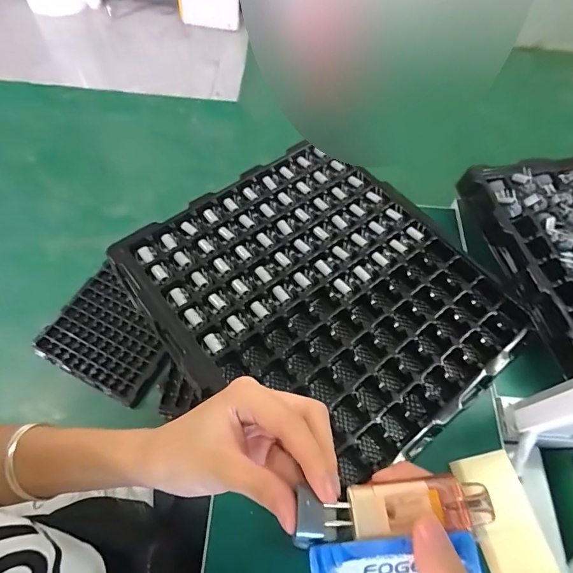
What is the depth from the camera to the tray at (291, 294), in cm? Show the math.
Edge pixels: (194, 200), (438, 433)
Real size across the view ≈ 40.2 cm
Size in the image = √((438 − 194)² + (433 − 200)²) = 337 px
Focal length ≈ 400 px
Distance from the camera = focal length × real size ÷ size in the image = 400 × 40.2 ÷ 337 = 47.7 cm
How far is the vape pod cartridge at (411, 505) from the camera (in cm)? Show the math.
Edge pixels: (351, 515), (490, 497)
Real size across the view ≈ 7.0 cm
Size in the image = √((490 − 351)² + (515 − 497)²) = 140 px
Distance from the camera = focal length × real size ÷ size in the image = 400 × 7.0 ÷ 140 = 20.0 cm
